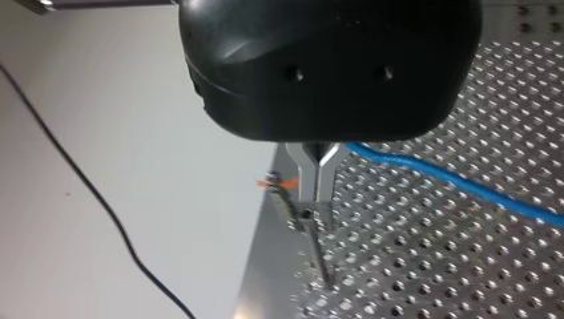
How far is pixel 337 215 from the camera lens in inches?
14.88

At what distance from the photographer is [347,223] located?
1.209 ft

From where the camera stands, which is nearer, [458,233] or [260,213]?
[458,233]

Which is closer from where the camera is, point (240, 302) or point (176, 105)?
point (240, 302)

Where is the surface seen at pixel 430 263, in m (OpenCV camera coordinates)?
(0.119, 0.076, 0.336)

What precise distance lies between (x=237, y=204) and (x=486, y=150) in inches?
9.82

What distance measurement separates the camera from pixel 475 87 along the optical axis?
1.400 feet

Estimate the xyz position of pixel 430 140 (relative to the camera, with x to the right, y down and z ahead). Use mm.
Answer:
(142, -32, 401)

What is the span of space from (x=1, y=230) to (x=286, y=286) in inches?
21.99

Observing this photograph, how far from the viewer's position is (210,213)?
0.42 metres

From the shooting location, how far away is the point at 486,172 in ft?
1.22

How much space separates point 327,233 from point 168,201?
0.19 meters

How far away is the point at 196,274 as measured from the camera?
393mm

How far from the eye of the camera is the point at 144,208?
447 mm

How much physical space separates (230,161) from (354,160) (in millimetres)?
142

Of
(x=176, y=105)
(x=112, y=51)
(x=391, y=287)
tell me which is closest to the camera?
(x=391, y=287)

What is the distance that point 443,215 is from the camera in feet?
1.17

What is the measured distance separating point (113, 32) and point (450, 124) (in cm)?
54.2

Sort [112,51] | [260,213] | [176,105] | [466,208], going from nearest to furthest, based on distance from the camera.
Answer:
[466,208]
[260,213]
[176,105]
[112,51]

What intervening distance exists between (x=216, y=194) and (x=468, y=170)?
254 millimetres

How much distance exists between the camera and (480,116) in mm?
405

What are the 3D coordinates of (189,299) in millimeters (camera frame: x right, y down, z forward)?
(-92, 121, 383)

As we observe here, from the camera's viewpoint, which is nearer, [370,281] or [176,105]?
[370,281]
